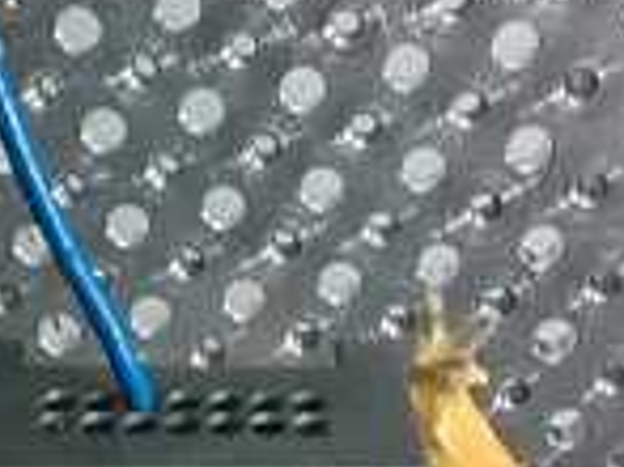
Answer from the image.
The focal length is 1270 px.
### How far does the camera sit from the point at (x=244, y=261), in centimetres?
26 centimeters

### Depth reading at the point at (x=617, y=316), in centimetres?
26 centimeters

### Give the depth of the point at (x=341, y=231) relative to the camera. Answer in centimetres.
26 centimeters

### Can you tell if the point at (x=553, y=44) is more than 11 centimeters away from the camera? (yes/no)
yes

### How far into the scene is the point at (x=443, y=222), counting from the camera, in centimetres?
26 centimeters

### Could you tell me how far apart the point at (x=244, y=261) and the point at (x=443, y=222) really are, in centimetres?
4 centimeters

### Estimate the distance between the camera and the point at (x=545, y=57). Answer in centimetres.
25 centimeters

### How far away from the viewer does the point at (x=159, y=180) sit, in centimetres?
26 centimeters

